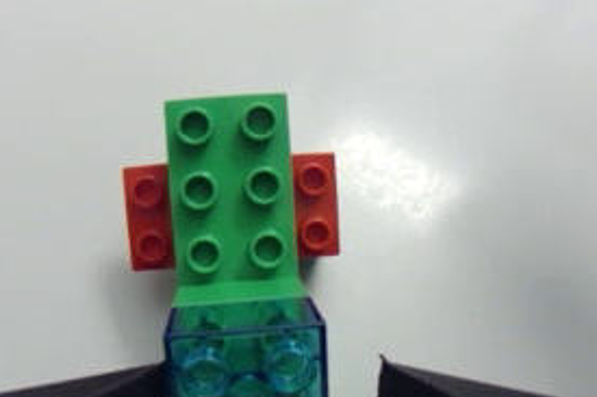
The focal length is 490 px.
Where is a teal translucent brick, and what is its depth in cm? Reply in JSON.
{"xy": [246, 348], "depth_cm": 9.7}
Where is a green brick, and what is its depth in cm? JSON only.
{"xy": [229, 131], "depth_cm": 11.7}
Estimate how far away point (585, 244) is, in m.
0.180
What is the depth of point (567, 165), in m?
0.194
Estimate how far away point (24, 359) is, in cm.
15.5
